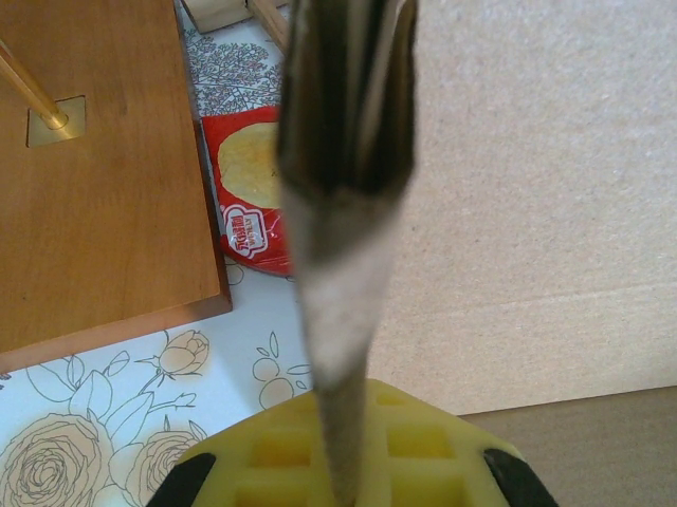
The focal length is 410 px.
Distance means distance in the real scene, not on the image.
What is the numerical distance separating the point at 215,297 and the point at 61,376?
0.067m

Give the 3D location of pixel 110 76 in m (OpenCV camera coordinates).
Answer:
(-0.111, -0.085, 0.196)

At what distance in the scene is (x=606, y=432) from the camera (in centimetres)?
13.9

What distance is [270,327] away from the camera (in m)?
0.160

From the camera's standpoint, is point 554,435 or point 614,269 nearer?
point 614,269

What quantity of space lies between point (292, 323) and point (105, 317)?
2.61 inches

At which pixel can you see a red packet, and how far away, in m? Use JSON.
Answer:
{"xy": [254, 190], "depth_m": 0.157}

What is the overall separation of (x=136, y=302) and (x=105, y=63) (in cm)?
13.1

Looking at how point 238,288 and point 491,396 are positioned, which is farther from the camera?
point 238,288

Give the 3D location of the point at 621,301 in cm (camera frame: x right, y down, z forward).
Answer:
(6.8, 1.2, 9.9)

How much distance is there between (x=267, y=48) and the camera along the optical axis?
22.9cm

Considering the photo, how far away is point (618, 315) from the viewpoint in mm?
104

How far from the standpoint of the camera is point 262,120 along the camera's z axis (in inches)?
7.46

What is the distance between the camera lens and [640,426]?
0.459 feet

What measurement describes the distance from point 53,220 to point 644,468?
232 millimetres

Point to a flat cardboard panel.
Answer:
(538, 190)

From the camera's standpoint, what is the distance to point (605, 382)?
135mm

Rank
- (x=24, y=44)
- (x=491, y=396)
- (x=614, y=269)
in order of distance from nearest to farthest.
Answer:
(x=614, y=269), (x=491, y=396), (x=24, y=44)

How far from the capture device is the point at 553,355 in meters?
0.115
